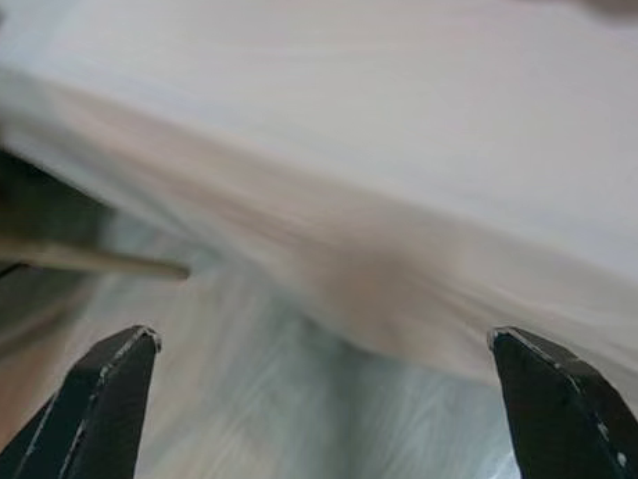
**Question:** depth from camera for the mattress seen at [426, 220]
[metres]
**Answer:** 0.216 metres

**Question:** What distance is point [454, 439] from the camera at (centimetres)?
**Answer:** 56.4 centimetres

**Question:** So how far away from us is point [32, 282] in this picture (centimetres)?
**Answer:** 78.8 centimetres

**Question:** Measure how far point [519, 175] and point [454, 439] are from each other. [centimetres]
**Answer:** 42.8 centimetres

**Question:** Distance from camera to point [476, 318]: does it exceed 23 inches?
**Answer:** nope

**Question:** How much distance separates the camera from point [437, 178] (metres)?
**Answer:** 0.215 metres

